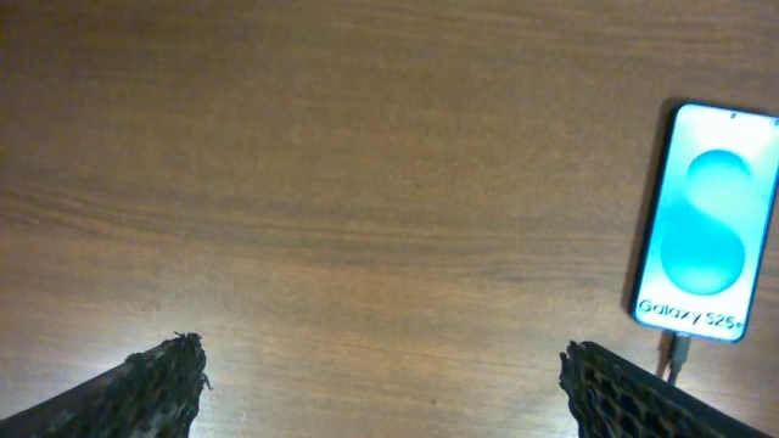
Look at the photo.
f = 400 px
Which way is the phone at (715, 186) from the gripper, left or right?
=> Right
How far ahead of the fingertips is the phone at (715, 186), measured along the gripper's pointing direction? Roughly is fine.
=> 19cm
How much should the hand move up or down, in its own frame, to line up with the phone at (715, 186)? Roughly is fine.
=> Down by 3cm
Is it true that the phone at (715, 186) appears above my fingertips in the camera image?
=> Yes
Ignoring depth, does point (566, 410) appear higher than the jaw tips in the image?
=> No
